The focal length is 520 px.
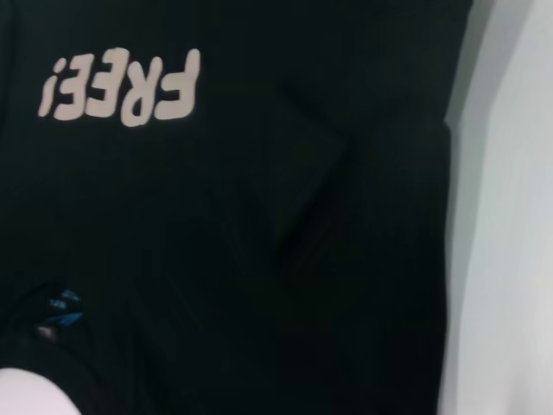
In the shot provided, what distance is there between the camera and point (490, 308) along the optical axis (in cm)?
21.5

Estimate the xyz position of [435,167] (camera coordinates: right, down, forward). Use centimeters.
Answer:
(7.0, -1.9, 23.9)

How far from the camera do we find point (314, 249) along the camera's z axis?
26.4cm

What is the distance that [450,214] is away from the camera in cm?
23.3

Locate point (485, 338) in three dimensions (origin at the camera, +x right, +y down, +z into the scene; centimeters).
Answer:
(8.2, 5.2, 21.4)

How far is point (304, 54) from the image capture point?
0.298m

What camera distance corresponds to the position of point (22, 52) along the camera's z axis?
1.554ft

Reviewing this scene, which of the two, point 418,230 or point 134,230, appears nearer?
point 418,230

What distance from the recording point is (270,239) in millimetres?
280

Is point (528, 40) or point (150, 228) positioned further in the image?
point (150, 228)

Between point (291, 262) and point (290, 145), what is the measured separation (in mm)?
65

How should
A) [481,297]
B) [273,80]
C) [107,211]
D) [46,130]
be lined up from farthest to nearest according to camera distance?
[46,130]
[107,211]
[273,80]
[481,297]

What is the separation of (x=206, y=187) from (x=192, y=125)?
4.6cm

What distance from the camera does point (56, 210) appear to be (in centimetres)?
39.3

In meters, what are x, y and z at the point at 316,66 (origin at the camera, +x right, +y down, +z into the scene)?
(0.019, -0.079, 0.291)

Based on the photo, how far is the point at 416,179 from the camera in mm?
242

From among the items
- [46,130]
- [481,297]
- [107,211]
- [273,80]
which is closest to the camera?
[481,297]

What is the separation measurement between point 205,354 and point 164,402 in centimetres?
3.7

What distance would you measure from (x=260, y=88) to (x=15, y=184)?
244mm

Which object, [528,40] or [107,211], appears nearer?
[528,40]

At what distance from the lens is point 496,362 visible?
209mm

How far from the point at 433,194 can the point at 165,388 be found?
182mm

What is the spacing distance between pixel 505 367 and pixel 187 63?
0.859ft
